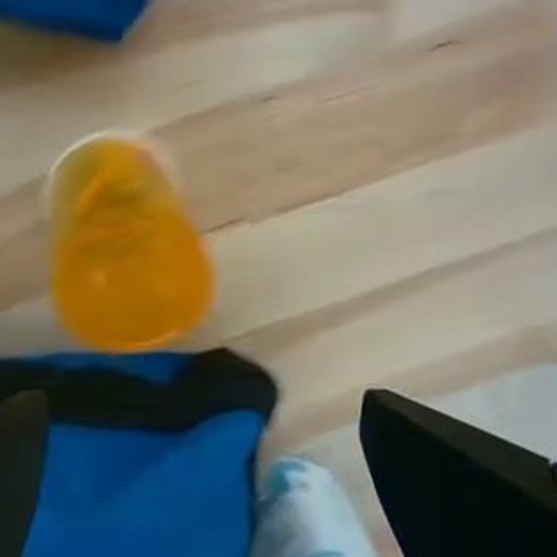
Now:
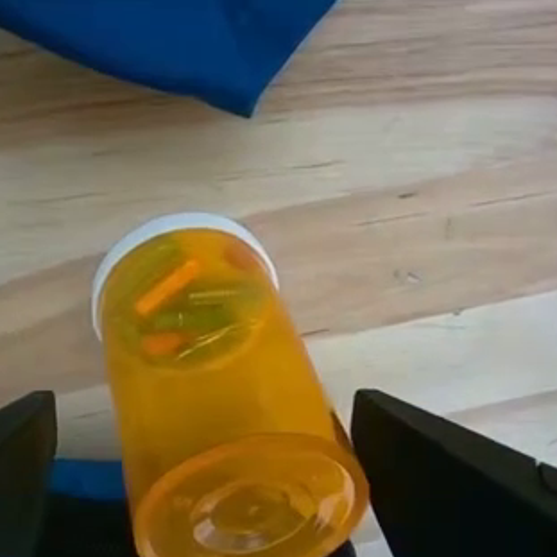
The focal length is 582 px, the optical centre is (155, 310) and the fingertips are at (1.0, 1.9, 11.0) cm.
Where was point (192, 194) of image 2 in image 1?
[105, 118]
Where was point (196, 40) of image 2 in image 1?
out of view
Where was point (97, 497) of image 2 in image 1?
[74, 366]
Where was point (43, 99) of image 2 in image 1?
out of view
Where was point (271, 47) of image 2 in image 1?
out of view
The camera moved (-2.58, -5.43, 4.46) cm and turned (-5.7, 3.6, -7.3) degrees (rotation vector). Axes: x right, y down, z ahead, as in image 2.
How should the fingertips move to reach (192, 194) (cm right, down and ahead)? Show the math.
In image 1: (105, 118)
Lens distortion: small
Corrected for the turn = (105, 118) rotated by (5.7, -3.6, 7.3) degrees = (95, 43)
Shift in y = 43 - 194 = -151 px
Pixels from centre = 43 - 310 = -267 px
Depth = (focal length * move down - pixels from centre * move ahead) / shift = (582 * (-5.43) - (-267) * 4.46) / (-151) = (-3160.26 - (-1190.82)) / (-151) = -1969.44 / (-151) = 13.0 cm
Right of the camera = (x - centre x) * depth / focal length = (192 - 155) * 13.0 / 582 = 0.8 cm
Down from the camera = (y - centre y) * depth / focal length = (194 - 310) * 13.0 / 582 = -2.6 cm
Offset = (right, down, depth) - fingertips = (0.8, -2.6, 13.0) - (1.0, 1.9, 11.0) = (-0.2, -4.5, 2.0) cm
Between the fingers? no
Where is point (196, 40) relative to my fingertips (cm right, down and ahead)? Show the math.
In image 1: out of view, so can't triangulate
Depth ~ 9.0 cm
Right of the camera = (x - centre x) * depth / focal length = (196 - 155) * 9.0 / 582 = 0.6 cm
Down from the camera = (y - centre y) * depth / focal length = (40 - 310) * 9.0 / 582 = -4.2 cm
Offset = (right, down, depth) - fingertips = (0.6, -4.2, 9.0) - (1.0, 1.9, 11.0) = (-0.4, -6.1, -2.0) cm
Between the fingers? no
